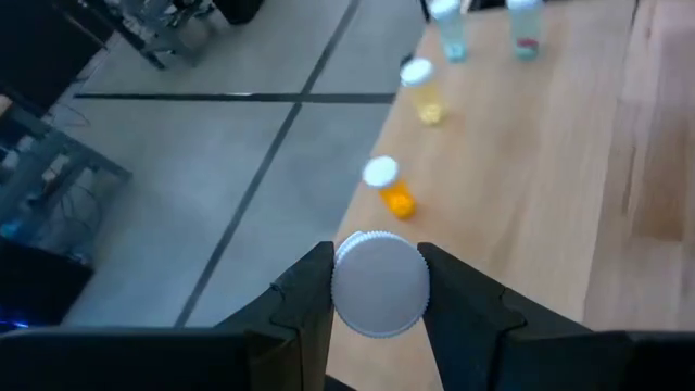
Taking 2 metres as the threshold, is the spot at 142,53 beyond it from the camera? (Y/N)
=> Y
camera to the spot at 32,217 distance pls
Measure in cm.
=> Estimated at 225.0 centimetres.
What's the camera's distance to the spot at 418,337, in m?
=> 0.247 metres from the camera.
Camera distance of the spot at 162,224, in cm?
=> Roughly 217.1 centimetres.
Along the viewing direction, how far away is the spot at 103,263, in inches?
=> I'd estimate 88.4 inches.
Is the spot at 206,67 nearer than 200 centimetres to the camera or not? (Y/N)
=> N
